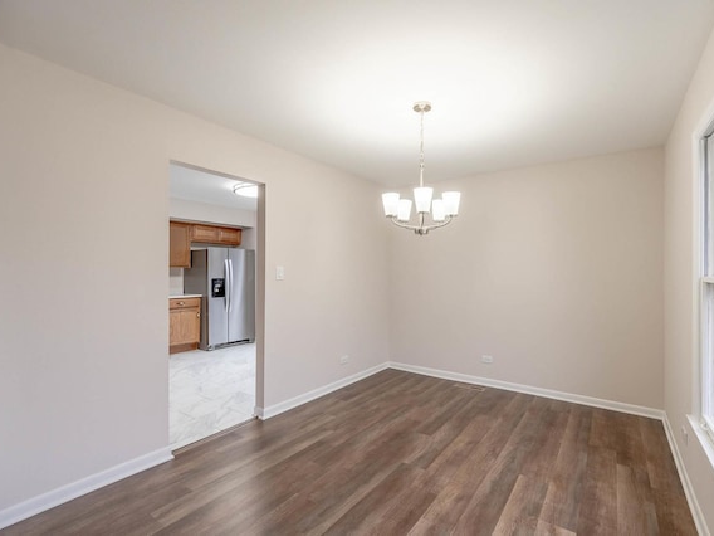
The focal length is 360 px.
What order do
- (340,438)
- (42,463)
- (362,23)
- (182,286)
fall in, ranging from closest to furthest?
(362,23) < (42,463) < (340,438) < (182,286)

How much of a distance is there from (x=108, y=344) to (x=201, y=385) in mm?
2212

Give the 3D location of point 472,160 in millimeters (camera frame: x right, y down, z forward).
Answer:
(1248, -1159, 3805)

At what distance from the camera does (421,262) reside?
4.78 m

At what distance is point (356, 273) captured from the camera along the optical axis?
14.8ft

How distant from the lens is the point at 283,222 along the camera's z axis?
3.56 meters

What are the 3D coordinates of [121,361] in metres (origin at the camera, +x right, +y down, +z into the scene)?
(-1.57, 0.63, 2.41)

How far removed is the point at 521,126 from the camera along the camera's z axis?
2.90 m

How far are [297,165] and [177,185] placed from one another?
2.39 m

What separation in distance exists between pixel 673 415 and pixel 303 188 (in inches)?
149

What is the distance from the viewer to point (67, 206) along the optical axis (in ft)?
7.17

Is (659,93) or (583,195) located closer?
(659,93)

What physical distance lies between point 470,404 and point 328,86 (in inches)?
126

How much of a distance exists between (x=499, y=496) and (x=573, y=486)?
20.3 inches

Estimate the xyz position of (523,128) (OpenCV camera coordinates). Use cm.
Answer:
(141, -117, 295)

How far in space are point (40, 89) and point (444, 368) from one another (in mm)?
4492

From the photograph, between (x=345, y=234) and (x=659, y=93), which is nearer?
(x=659, y=93)

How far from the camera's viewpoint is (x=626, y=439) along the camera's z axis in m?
2.82

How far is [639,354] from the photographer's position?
3336mm

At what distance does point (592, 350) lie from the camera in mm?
3582

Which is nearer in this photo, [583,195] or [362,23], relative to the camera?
[362,23]

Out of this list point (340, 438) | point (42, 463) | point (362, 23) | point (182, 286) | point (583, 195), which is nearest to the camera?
point (362, 23)

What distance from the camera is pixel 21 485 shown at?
2.01m
